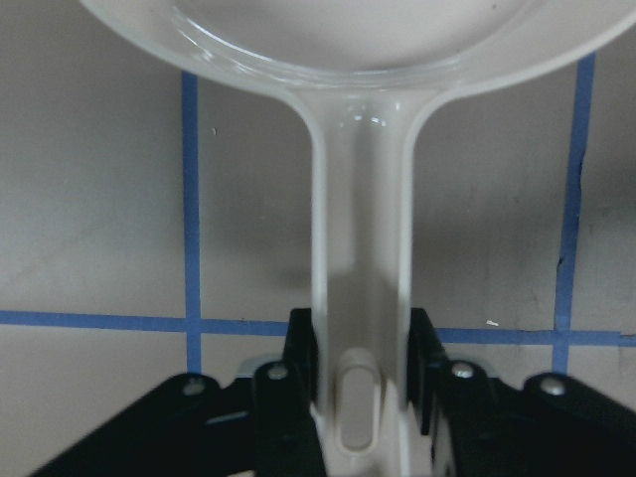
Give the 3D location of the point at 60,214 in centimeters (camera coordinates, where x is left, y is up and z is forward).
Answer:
(17.2, 1.5, 30.2)

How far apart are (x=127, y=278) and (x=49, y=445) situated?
12.6 centimetres

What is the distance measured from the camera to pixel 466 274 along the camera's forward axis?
0.289 m

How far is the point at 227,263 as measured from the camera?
29.8cm

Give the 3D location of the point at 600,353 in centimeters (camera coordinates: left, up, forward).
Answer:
(-17.3, -7.2, 28.5)

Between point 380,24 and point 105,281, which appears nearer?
point 380,24

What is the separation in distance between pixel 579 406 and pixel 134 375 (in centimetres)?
27.9

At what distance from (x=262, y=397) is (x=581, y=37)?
15.1 cm

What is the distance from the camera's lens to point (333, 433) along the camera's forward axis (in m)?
0.150

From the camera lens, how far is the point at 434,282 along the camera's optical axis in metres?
0.291

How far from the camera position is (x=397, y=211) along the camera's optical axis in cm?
14.9

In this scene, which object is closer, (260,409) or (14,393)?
(260,409)

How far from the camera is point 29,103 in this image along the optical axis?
299 mm

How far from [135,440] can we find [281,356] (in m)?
0.043

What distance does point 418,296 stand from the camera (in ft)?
0.957

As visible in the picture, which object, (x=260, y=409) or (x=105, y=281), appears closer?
(x=260, y=409)

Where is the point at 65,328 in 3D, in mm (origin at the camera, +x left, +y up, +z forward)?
(171, -60, 305)

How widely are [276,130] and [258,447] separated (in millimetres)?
235

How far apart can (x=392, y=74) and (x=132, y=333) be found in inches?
9.12

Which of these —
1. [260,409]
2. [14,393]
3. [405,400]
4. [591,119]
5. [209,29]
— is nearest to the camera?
[260,409]

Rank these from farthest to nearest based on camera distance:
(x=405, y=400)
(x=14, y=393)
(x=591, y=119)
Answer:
(x=14, y=393)
(x=591, y=119)
(x=405, y=400)

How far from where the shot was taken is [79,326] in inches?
11.94

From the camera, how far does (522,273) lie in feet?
0.940
